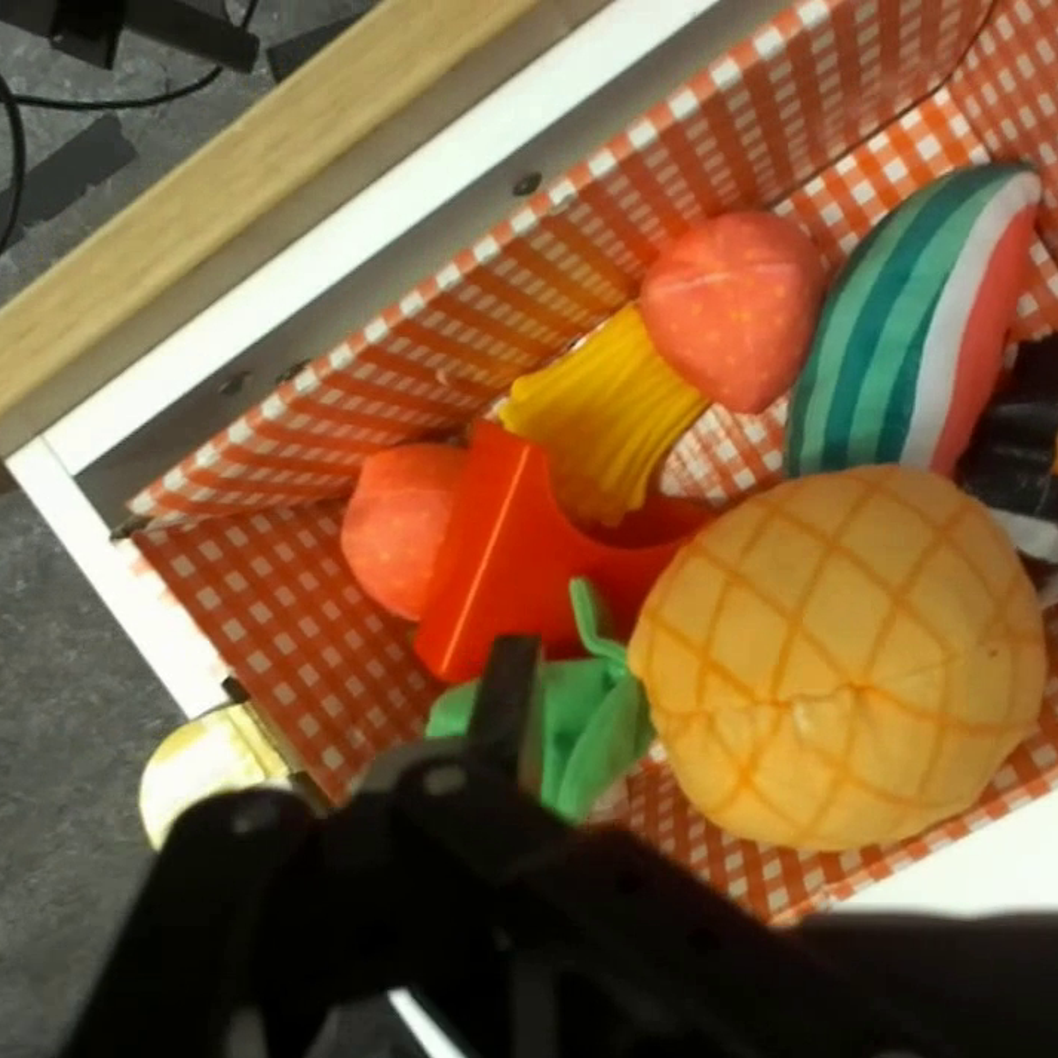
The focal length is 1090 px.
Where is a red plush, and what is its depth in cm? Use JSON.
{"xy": [735, 279], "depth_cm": 27.8}
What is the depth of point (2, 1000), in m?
1.350
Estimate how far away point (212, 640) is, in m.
0.275
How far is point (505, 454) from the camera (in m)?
0.277
